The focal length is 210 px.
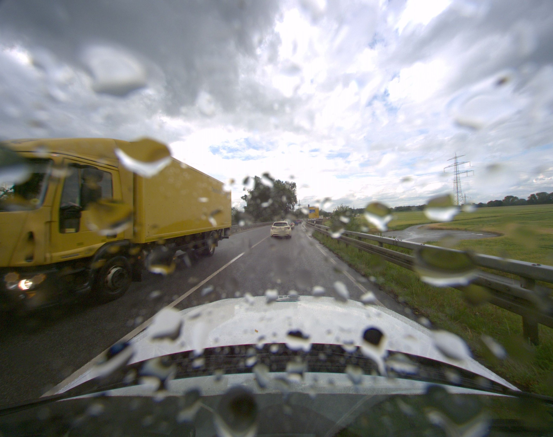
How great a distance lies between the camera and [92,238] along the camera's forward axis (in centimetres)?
381

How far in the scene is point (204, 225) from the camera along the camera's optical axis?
784cm

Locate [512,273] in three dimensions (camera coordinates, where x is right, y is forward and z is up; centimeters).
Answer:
(1918, 1709, -461)

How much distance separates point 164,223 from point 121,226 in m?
1.21

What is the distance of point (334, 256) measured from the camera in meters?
8.57

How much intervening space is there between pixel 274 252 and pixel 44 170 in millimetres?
7572

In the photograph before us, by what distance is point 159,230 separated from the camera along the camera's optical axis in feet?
17.8

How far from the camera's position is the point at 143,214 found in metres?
4.90

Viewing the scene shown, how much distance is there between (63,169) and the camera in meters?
4.07

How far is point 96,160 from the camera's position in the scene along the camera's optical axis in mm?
4399

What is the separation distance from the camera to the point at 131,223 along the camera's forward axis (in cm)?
458

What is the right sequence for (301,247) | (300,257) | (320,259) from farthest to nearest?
(301,247)
(300,257)
(320,259)

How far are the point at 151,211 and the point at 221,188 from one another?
4893mm

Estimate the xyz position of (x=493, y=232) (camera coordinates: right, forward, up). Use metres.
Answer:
(48.29, 46.80, -3.47)

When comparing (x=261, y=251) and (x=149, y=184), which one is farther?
(x=261, y=251)

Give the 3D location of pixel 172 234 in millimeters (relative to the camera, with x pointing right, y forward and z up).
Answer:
(-2977, 5686, -476)

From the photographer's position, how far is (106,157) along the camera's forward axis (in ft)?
14.8

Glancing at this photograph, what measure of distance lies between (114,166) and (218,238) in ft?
18.7

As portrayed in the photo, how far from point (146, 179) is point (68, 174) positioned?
133cm

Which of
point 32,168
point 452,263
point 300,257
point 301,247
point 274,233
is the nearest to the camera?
point 32,168

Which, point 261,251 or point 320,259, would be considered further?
point 261,251

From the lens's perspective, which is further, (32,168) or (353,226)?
(353,226)

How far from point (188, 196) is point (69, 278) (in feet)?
11.2
